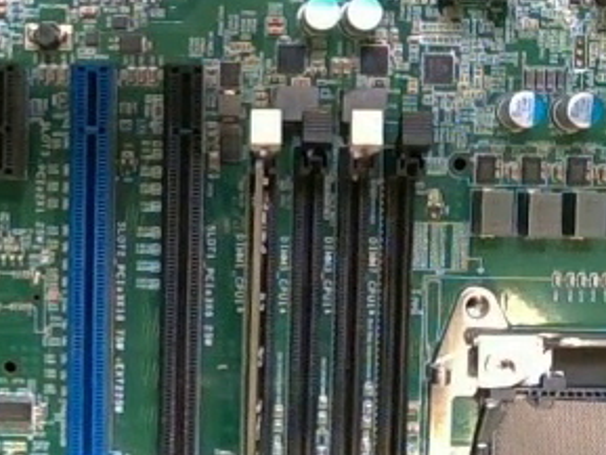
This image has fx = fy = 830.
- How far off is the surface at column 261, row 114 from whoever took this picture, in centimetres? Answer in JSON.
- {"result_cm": 17.0}
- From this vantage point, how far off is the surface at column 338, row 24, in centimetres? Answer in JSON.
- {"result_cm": 19.1}
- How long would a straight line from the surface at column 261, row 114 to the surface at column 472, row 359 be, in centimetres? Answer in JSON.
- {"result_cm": 7.6}
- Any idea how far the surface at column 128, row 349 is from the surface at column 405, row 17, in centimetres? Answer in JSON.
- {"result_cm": 10.0}
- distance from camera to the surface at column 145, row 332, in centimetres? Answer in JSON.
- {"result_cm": 19.0}
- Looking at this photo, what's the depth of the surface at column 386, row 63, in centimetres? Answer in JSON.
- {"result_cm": 19.3}
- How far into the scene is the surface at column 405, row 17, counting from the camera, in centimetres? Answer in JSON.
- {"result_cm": 19.3}
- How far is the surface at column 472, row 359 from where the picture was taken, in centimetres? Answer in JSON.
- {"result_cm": 19.7}
